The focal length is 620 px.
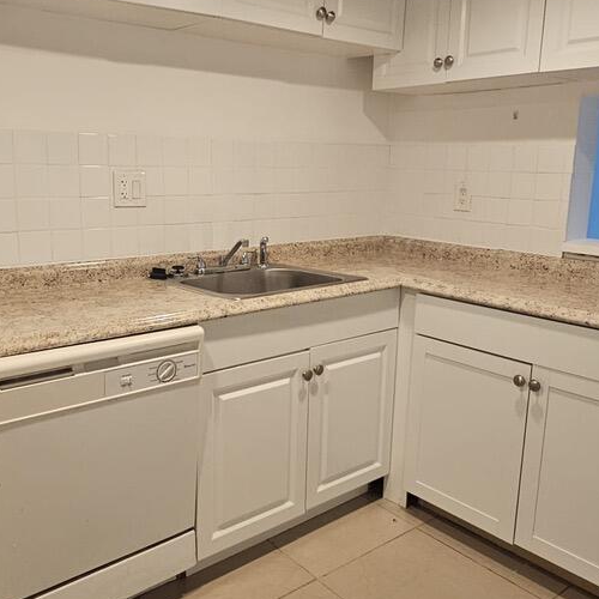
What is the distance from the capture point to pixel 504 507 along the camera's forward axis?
6.94ft

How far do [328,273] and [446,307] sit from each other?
0.46 m

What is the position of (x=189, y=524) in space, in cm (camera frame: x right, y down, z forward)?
(-33, 66, 185)

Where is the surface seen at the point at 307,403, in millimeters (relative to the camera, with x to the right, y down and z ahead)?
(21, 343, 2102)

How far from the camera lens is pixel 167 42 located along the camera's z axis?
2190mm

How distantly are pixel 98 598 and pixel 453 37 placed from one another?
2257mm

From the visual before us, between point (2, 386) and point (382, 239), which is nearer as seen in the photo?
point (2, 386)

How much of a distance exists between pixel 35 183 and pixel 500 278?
5.71 feet

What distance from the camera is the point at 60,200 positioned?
200cm

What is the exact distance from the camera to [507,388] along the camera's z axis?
2.06 m

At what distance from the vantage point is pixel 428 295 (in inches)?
88.4

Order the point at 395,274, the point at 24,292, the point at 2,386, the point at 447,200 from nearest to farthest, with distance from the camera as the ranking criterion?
the point at 2,386
the point at 24,292
the point at 395,274
the point at 447,200

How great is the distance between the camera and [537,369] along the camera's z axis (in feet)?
6.46

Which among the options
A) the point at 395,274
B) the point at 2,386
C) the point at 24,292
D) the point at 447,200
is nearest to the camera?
the point at 2,386

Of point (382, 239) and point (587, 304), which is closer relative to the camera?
point (587, 304)

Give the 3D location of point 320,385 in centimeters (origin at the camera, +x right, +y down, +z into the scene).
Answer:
(7, 29, 213)

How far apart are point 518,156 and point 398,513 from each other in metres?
1.50

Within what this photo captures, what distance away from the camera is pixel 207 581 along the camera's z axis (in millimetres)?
2000

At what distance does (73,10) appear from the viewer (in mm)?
1897

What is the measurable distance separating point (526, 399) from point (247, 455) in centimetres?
89

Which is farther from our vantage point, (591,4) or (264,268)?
(264,268)

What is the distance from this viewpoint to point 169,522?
70.3 inches

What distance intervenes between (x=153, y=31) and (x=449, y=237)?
1535 mm
